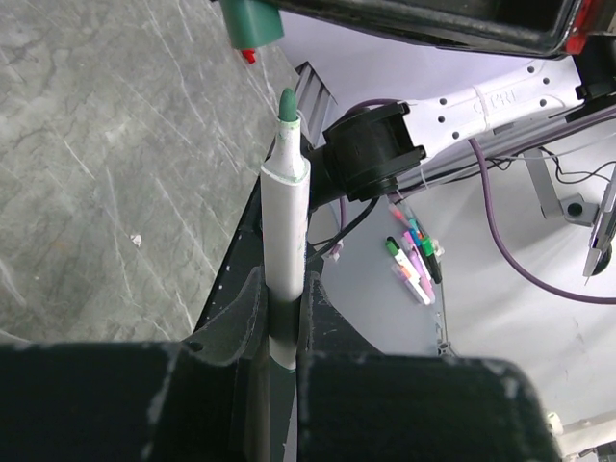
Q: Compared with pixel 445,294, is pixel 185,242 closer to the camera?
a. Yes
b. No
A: a
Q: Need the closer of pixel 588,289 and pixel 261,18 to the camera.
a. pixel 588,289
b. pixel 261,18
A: b
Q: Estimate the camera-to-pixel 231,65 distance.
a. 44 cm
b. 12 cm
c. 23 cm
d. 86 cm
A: a
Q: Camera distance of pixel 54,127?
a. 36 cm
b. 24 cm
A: b
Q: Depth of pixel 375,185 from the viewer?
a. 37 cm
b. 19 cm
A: a
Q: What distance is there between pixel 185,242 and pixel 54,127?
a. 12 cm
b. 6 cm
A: a
